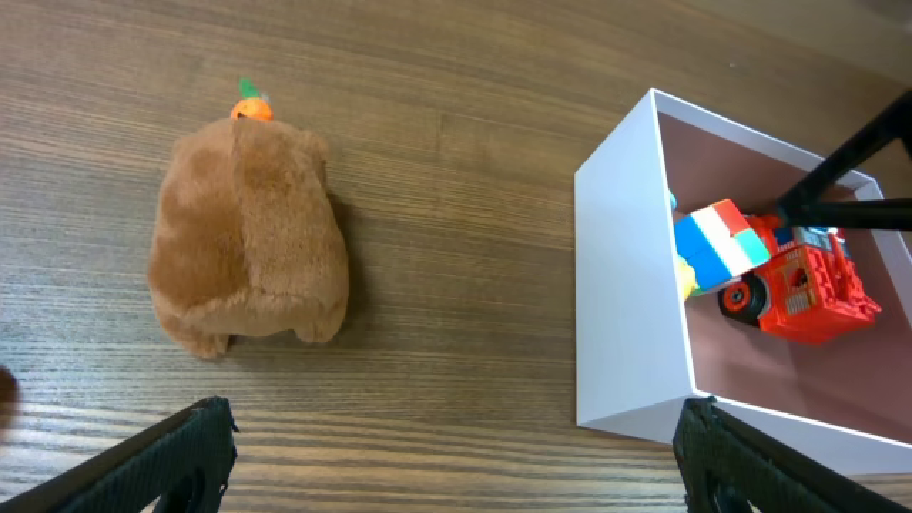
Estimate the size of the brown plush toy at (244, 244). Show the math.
Physical span ~ 9.2 cm
Edge pixels: (226, 118), (257, 335)
Span in the image = sqrt((257 - 226)**2 + (335 - 118)**2) = 219 px
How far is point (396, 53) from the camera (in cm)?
35.5
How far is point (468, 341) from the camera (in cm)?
26.7
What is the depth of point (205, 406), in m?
0.087
